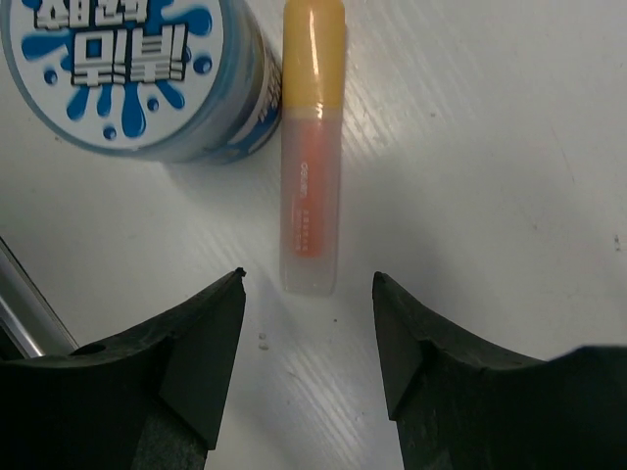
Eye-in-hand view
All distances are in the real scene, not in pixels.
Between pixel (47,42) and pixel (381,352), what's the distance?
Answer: Around 130 mm
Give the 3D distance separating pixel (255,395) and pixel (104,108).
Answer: Around 142 mm
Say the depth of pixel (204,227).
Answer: Around 175 mm
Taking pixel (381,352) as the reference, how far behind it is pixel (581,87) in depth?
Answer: Around 27 mm
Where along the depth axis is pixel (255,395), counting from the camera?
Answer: Around 185 mm
